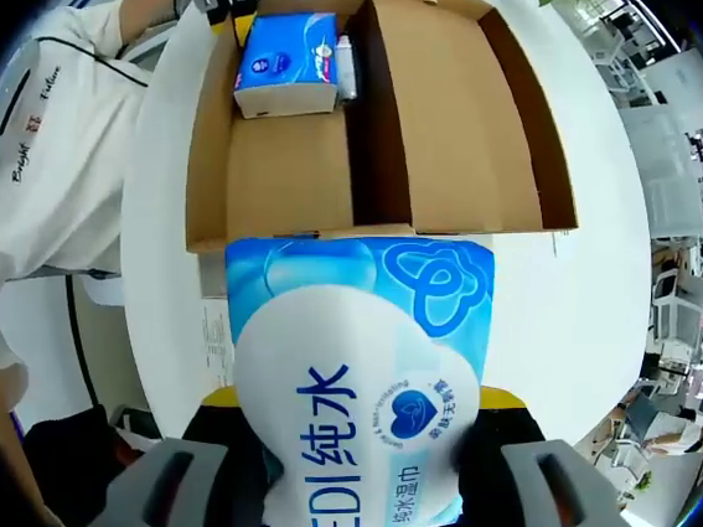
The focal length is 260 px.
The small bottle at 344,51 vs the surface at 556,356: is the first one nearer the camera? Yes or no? yes
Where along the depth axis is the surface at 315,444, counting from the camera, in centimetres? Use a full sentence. The estimated depth of the surface at 315,444 from the camera is 5.9 cm.
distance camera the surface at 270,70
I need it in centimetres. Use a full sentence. The estimated depth of the surface at 270,70 from the camera is 18.6 cm.
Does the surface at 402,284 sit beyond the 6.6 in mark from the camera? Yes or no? no
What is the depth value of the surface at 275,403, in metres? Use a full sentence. Along the camera's viewing axis, the surface at 275,403 is 0.060 m out.
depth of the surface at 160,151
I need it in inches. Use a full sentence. The range from the camera to the surface at 160,151 is 9.0 in.
